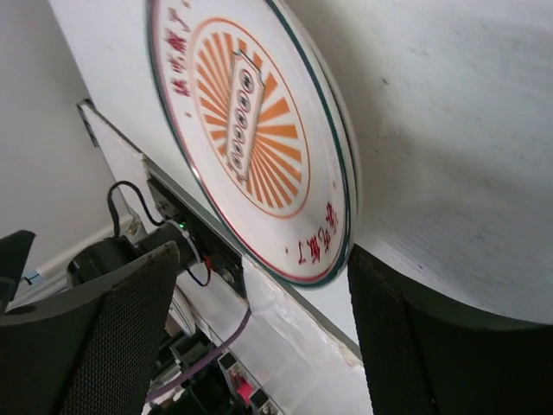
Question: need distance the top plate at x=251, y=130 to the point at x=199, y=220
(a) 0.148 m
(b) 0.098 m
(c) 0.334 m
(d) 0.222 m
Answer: (d) 0.222 m

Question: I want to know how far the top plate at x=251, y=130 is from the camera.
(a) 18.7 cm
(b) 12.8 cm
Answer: (a) 18.7 cm

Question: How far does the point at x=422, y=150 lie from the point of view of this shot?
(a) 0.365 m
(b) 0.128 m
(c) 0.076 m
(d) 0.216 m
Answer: (b) 0.128 m

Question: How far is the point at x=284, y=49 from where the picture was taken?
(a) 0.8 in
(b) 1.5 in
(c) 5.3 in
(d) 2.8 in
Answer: (c) 5.3 in

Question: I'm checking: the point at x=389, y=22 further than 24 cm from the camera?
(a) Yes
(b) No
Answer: (b) No

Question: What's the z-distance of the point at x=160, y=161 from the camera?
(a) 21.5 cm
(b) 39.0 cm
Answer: (b) 39.0 cm

